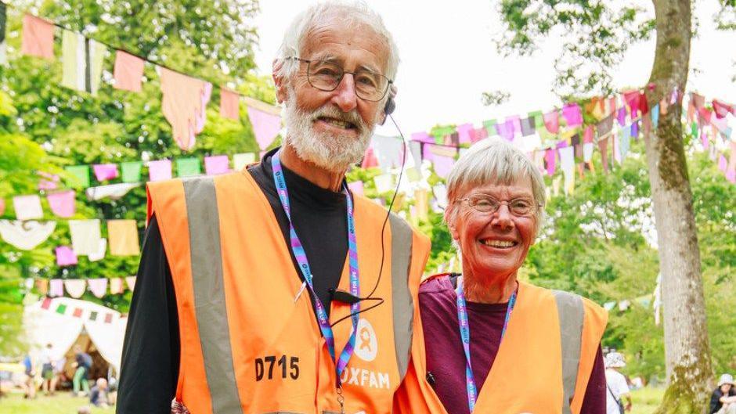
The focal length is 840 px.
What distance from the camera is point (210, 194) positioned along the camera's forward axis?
2418 millimetres

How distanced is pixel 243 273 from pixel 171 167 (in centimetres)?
1027

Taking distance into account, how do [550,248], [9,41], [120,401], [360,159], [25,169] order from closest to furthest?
[120,401], [360,159], [9,41], [25,169], [550,248]

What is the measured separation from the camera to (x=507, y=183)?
111 inches

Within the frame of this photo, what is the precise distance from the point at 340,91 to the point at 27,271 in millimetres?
11829

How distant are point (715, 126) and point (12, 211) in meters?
10.1

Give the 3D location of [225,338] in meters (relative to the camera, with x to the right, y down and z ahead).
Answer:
(-0.38, 0.35, 2.25)

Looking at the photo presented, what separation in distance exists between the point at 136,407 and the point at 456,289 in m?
1.26

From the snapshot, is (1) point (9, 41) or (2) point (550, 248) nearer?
(1) point (9, 41)

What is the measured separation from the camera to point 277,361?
2271 millimetres

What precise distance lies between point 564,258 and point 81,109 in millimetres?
28194

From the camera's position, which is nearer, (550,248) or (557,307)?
(557,307)

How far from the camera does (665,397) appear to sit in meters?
11.0

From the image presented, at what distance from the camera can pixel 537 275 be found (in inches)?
1384

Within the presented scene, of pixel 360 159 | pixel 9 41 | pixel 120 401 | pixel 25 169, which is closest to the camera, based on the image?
pixel 120 401

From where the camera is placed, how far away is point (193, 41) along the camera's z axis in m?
23.1

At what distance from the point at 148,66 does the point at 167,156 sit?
8.35ft

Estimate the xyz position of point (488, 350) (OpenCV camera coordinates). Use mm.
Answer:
(404, 479, 2801)

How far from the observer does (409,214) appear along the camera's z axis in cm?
2080

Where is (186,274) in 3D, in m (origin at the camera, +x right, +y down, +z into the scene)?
(-0.49, 0.18, 2.25)

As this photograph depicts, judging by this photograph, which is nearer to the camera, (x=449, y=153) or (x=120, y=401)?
(x=120, y=401)

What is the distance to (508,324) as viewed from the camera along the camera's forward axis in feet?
9.35

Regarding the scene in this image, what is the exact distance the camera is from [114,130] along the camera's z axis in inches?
832
